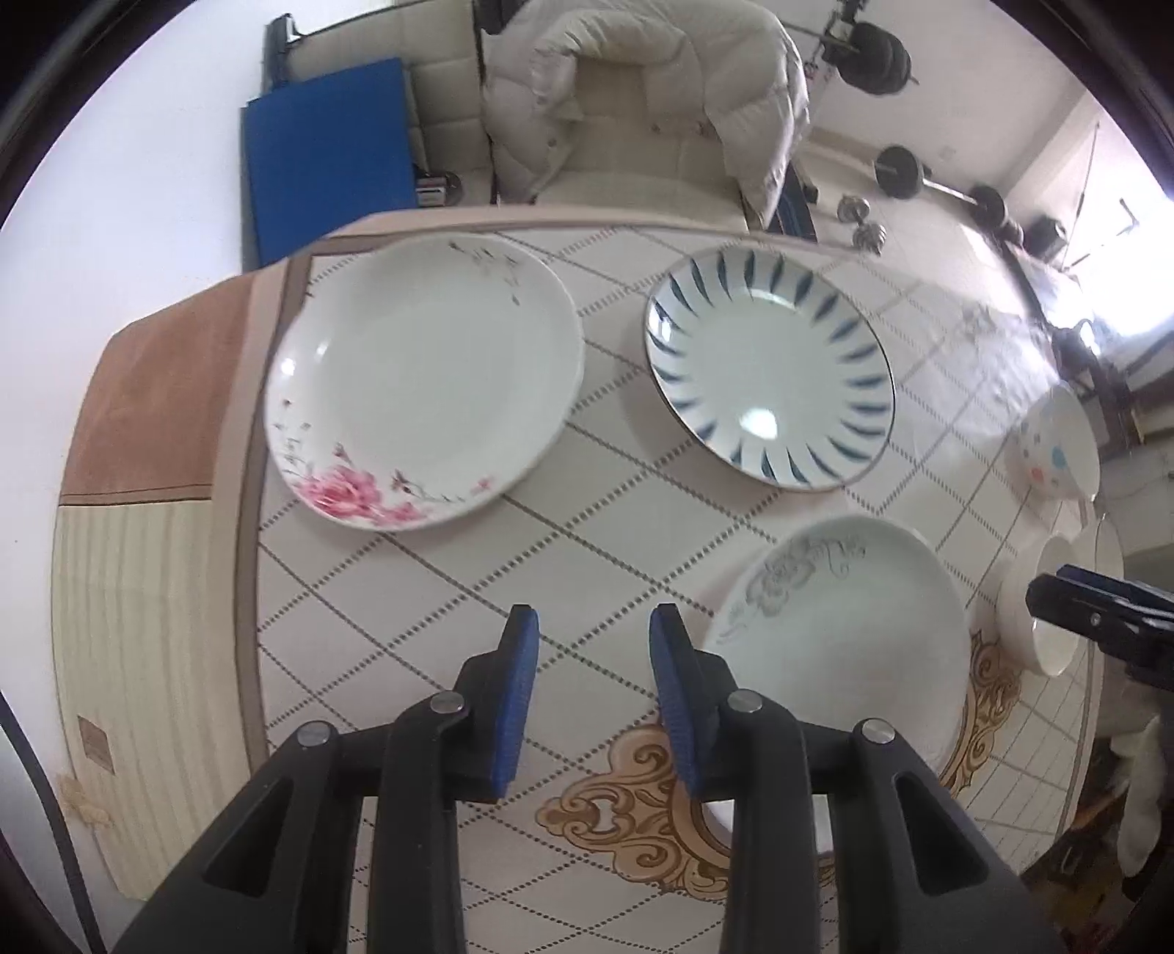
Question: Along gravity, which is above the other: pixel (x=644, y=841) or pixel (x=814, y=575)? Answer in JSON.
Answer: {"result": "pixel (x=814, y=575)"}

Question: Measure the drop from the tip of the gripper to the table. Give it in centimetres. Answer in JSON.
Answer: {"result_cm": 12.9}

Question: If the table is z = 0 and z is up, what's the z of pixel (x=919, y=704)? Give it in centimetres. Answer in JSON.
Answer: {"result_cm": 3.5}

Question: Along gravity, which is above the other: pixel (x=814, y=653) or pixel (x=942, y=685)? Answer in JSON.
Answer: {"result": "pixel (x=942, y=685)"}

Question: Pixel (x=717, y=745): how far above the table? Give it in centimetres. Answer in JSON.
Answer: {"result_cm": 19.0}

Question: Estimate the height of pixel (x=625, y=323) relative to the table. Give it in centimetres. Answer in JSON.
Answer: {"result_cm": 0.0}

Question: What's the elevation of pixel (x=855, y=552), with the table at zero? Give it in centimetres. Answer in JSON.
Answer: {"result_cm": 3.7}

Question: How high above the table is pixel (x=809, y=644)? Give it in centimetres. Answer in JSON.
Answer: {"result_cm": 2.2}

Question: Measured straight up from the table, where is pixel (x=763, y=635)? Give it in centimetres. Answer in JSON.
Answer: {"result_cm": 2.5}

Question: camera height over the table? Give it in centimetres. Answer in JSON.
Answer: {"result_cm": 26.4}

